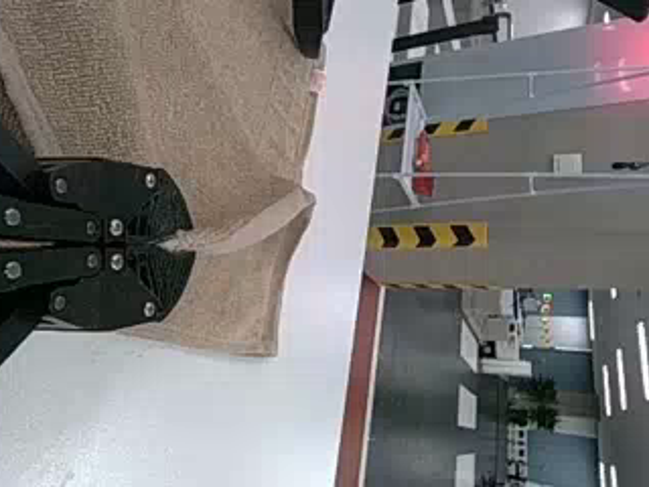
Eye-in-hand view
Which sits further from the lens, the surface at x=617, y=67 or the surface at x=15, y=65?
The surface at x=617, y=67

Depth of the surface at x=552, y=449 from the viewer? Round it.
1227 cm

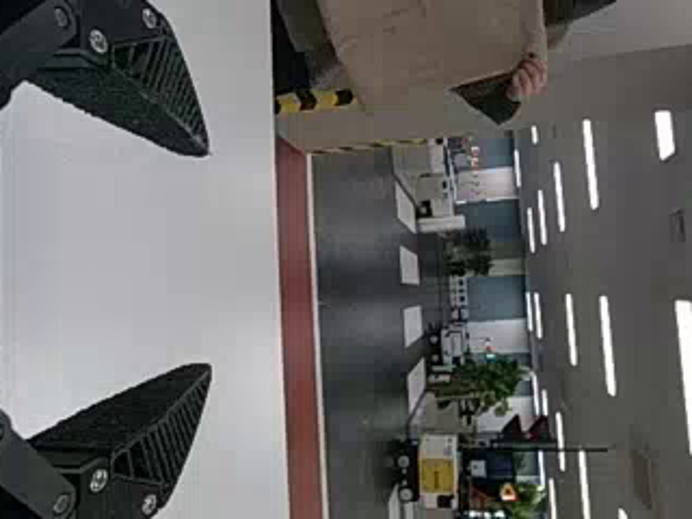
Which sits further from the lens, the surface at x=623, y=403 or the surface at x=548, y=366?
The surface at x=548, y=366

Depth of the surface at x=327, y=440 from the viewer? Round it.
329 cm

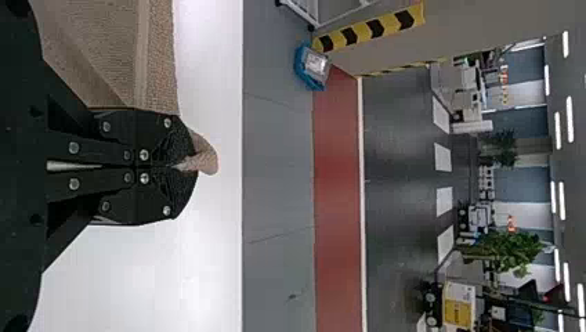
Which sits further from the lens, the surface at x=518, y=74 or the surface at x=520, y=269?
The surface at x=518, y=74

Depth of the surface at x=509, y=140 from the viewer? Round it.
1202 cm

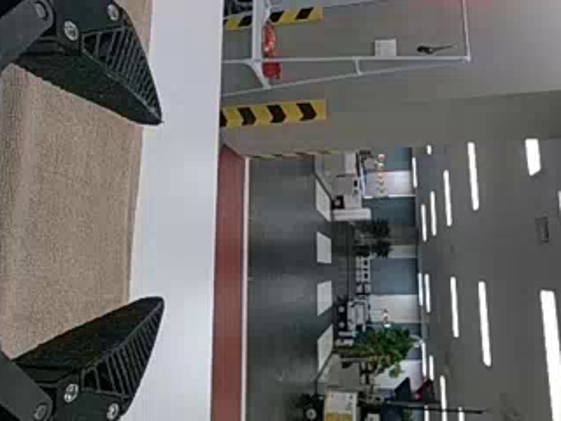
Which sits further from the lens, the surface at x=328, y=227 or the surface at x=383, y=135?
The surface at x=328, y=227

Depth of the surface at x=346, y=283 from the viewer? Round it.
1034 cm

